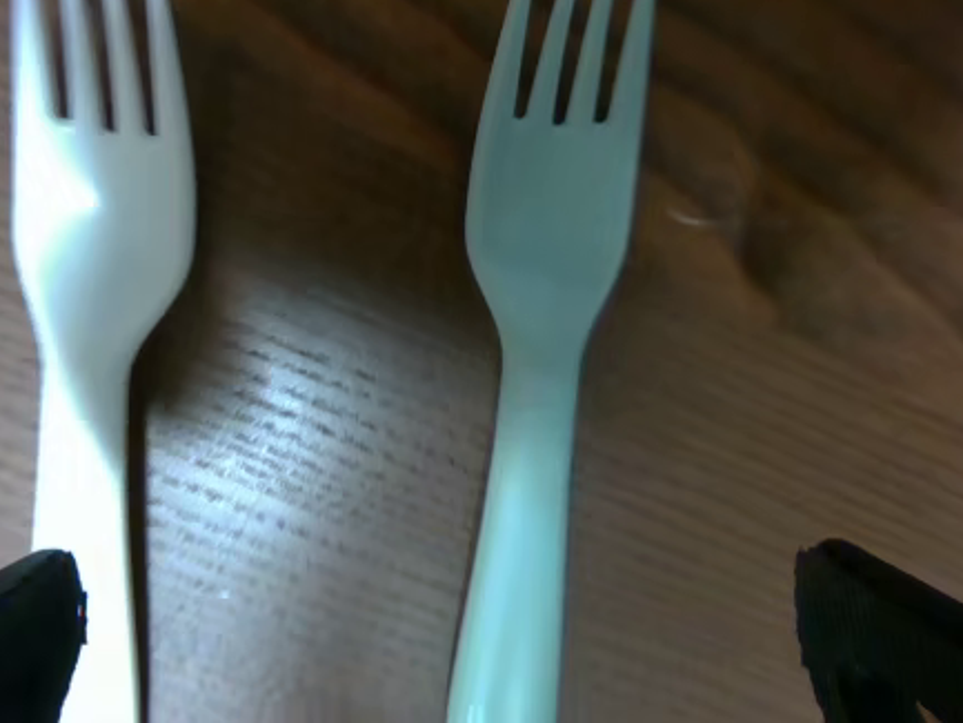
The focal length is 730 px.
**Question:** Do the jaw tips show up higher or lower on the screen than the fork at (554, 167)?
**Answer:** lower

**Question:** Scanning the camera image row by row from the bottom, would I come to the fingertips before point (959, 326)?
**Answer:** yes

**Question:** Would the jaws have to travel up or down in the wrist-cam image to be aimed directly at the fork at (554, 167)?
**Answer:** up

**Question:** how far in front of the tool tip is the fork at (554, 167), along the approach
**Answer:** ~42 mm

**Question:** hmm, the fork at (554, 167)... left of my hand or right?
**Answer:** right

